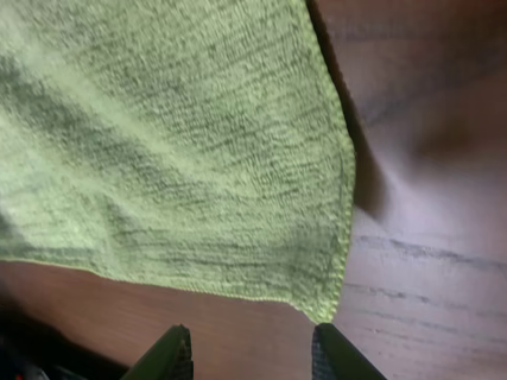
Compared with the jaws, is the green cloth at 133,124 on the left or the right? left
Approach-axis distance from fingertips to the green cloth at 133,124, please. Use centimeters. 8.0
